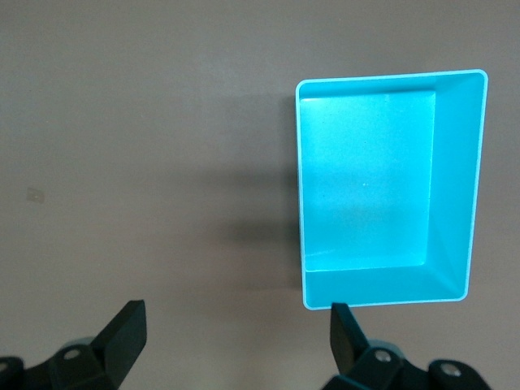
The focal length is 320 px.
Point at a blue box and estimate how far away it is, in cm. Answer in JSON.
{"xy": [391, 144], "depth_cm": 50.7}
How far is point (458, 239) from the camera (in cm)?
45.6
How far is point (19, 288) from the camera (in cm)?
55.6
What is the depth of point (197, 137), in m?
0.503
